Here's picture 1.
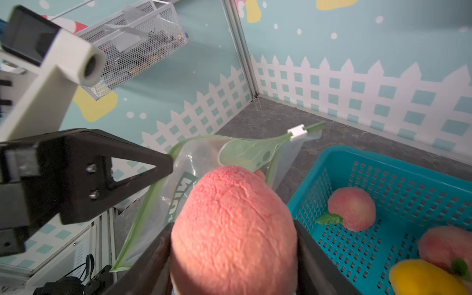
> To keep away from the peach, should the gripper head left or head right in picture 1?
Left.
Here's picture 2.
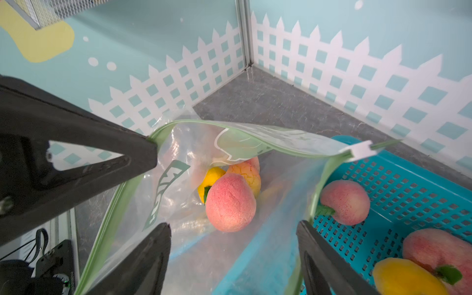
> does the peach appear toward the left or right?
Right.
